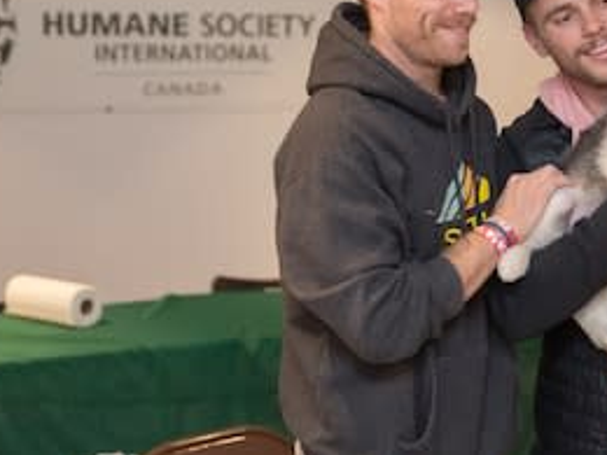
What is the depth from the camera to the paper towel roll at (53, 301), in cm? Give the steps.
Edge pixels: (4, 291), (102, 309)
True size across the line of sight ≈ 28.5 cm
Apparent size = sqrt((102 - 4)^2 + (309 - 291)^2) = 100 px
Focal length ≈ 1060 px
Distance = focal length * true size / apparent size = 1060 * 28.5 / 100 = 302.1 cm
